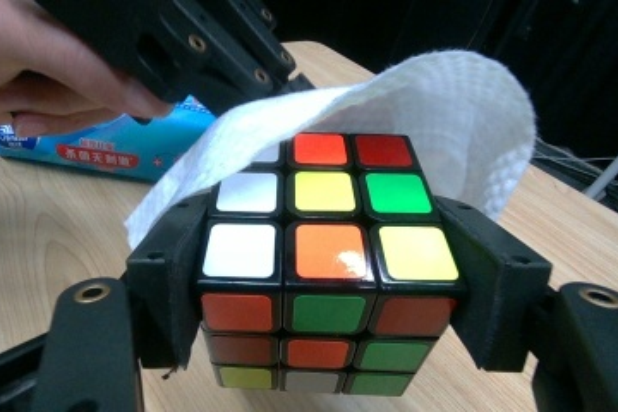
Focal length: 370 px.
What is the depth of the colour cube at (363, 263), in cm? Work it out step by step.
Real size ≈ 5.5 cm
Edges: (201, 256), (455, 268)
Size in pixels = √((455 − 201)² + (268 − 256)²) = 254 px
Depth = focal length × real size ÷ size in pixels = 370 × 5.5 ÷ 254 = 8.0 cm
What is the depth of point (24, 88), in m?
0.137
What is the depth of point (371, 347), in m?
0.092
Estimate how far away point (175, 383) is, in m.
0.188
